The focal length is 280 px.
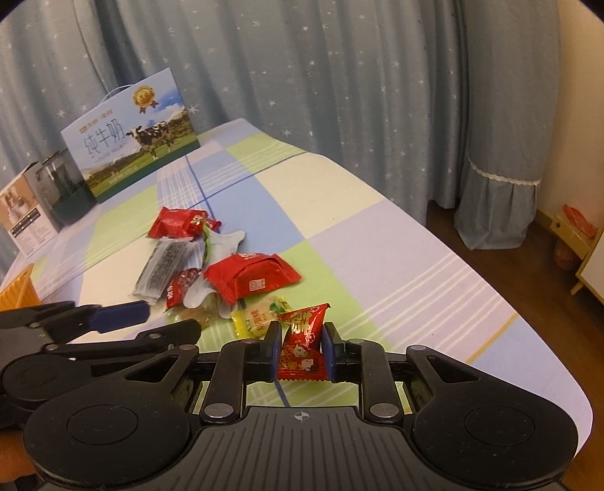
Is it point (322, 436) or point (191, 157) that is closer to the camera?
point (322, 436)

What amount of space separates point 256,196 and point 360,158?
0.883 m

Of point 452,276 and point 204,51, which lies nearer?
point 452,276

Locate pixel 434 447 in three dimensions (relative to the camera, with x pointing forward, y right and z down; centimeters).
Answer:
(4.2, 2.6, 3.7)

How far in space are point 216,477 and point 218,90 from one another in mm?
840

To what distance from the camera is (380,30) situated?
70.5cm

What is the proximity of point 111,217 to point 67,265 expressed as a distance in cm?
12.5

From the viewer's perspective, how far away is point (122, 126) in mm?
458

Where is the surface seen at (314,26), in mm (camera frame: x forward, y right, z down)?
(679, 43, -759)

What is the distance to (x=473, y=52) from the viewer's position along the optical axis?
70.8 centimetres

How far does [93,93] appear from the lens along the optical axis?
47.3cm

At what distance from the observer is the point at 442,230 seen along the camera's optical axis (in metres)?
1.289

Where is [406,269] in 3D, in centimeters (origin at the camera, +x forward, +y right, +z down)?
(21.7, 8.5, 0.6)

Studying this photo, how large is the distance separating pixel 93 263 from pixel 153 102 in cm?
35.4

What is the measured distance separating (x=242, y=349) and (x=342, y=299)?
0.433 ft

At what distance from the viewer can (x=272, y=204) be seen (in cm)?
32.7

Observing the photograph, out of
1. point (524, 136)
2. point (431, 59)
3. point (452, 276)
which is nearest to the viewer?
point (452, 276)

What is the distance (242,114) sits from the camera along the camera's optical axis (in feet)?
2.404

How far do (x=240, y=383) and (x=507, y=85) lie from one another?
3.683 feet

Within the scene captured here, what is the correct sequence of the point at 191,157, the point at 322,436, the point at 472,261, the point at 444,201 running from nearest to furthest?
1. the point at 322,436
2. the point at 191,157
3. the point at 472,261
4. the point at 444,201

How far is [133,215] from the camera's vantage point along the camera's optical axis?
41.1cm

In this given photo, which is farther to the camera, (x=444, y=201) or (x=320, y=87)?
(x=444, y=201)

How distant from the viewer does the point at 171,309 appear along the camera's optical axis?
243 mm
